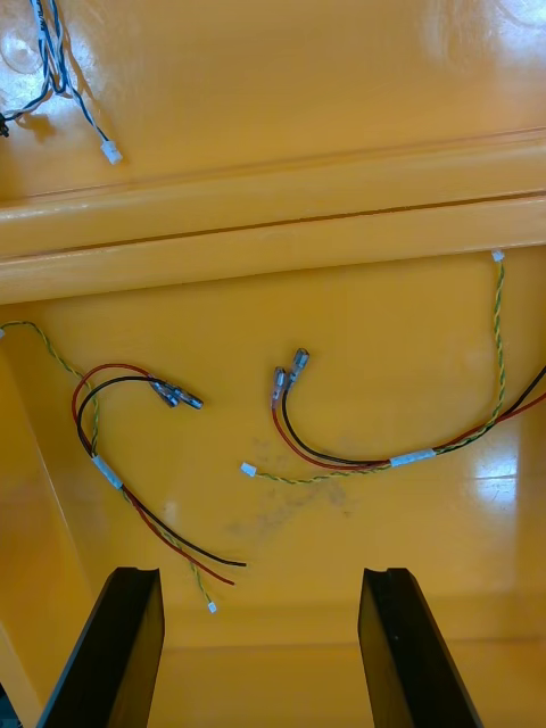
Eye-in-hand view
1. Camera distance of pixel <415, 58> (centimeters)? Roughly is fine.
18 centimeters
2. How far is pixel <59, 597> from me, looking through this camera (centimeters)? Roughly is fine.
27 centimeters
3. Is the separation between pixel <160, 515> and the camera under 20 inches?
Yep
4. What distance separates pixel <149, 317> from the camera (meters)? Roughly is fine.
0.22 meters
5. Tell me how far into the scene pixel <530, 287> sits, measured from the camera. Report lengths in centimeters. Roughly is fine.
21 centimeters
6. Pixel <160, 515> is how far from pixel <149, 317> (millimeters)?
124 millimeters
